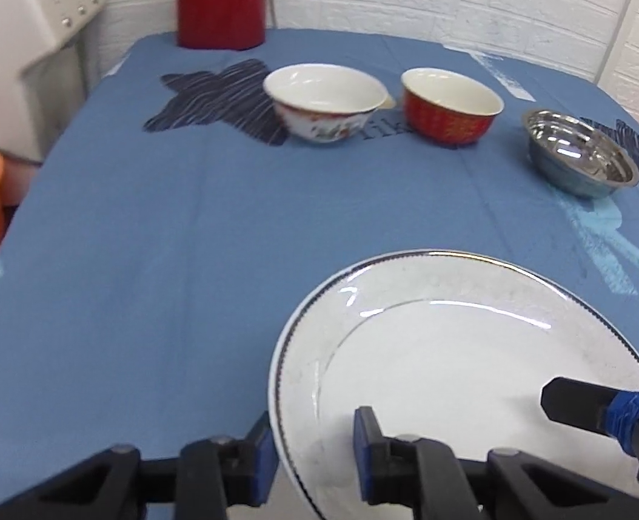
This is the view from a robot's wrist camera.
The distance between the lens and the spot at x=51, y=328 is 25.6 centimeters.
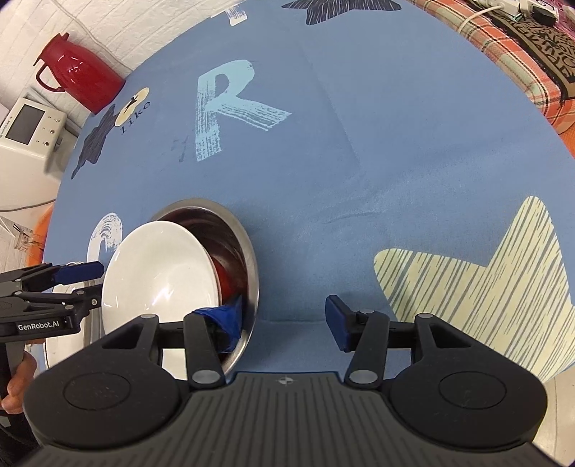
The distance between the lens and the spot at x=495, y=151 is 16.2 centimeters.
